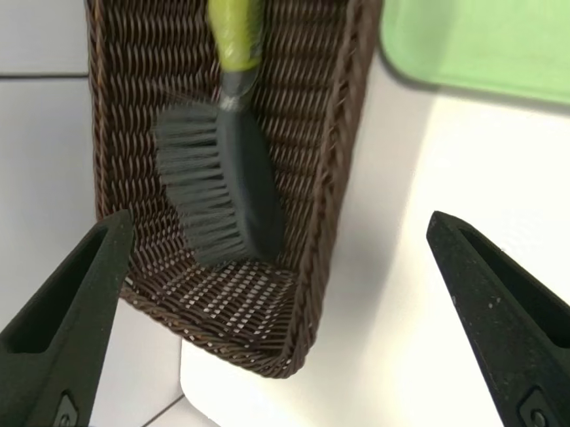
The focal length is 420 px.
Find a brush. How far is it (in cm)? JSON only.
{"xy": [224, 189], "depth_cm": 29.6}
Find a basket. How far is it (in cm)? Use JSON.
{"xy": [237, 314], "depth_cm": 33.2}
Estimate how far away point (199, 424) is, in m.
0.524
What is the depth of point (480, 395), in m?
0.306
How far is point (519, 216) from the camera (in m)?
0.258
